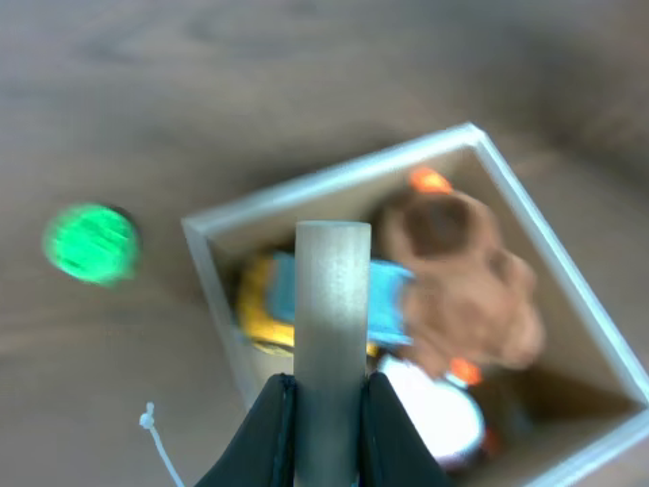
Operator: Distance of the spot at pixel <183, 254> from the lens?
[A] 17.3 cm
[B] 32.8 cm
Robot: [B] 32.8 cm
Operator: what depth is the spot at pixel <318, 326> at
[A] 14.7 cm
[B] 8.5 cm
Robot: [B] 8.5 cm
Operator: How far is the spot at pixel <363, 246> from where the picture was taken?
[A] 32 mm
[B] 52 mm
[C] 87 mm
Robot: [C] 87 mm
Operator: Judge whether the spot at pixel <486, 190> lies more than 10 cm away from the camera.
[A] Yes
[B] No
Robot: [A] Yes
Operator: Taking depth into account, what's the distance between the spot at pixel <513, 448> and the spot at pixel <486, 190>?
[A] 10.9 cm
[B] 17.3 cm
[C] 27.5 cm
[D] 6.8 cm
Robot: [B] 17.3 cm
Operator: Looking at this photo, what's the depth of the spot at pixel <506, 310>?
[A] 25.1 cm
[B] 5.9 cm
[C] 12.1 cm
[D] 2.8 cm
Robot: [A] 25.1 cm
